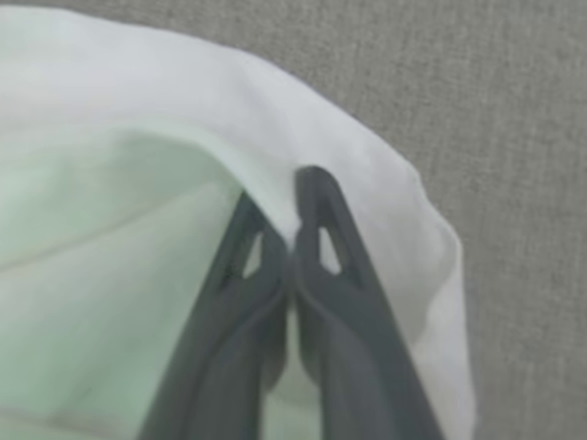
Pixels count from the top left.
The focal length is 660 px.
- camera range to the spot at <486, 338>: 13.7 centimetres.
- sensor-to-spot at <438, 194> distance: 14.1 centimetres.
- the spot at <439, 79> distance to camera: 14.5 centimetres.
- the spot at <566, 152> observed depth: 14.6 centimetres.
